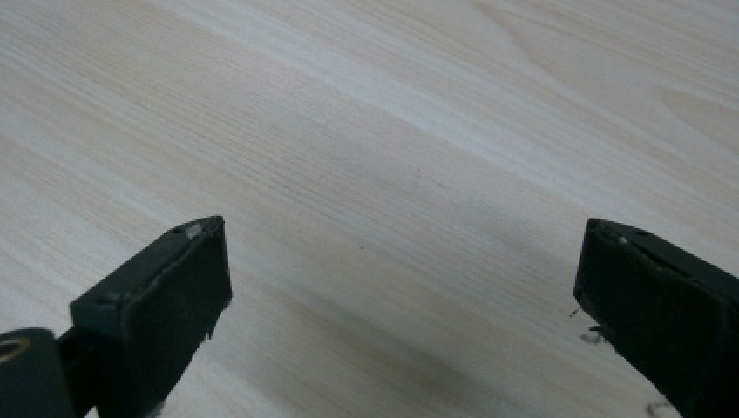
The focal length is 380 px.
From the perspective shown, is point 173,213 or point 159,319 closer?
point 159,319

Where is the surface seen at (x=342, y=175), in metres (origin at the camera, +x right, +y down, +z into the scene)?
(-0.010, -0.013, 0.147)

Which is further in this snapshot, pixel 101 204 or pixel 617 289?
pixel 101 204

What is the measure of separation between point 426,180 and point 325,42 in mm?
76

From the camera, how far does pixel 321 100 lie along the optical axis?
15.7cm

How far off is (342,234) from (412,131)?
5.1 centimetres

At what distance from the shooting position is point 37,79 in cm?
15.7

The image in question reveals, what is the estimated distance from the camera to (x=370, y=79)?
160 mm

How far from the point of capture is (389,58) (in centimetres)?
16.3

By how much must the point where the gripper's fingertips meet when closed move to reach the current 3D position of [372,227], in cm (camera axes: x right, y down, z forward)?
(-0.8, 0.0, 2.9)

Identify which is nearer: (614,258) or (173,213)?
(614,258)

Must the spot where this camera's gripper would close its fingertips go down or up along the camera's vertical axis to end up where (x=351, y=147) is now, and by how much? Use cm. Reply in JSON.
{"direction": "up", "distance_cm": 3.1}

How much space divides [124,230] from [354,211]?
0.281 ft

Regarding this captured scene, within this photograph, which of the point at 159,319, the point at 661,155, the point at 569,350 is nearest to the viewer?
the point at 159,319

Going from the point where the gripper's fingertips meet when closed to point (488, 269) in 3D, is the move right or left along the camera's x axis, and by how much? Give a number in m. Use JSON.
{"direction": "right", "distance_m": 0.035}

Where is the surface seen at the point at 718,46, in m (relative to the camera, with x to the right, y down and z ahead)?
(0.156, -0.072, 0.168)

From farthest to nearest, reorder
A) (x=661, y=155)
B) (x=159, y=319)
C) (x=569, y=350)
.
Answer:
1. (x=661, y=155)
2. (x=569, y=350)
3. (x=159, y=319)

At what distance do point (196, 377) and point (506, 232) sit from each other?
0.393 feet

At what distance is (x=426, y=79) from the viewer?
0.526 ft

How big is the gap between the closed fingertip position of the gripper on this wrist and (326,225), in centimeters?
3.8

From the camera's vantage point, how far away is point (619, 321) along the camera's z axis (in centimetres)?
7.9

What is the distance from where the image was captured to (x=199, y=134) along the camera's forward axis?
0.151 meters

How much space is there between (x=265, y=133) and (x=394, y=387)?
4.17 inches

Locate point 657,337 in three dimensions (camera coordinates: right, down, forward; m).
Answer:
(0.054, 0.024, 0.070)

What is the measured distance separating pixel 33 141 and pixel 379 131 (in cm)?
13.7

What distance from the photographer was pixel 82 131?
151 mm

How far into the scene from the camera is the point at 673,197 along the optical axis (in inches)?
5.78
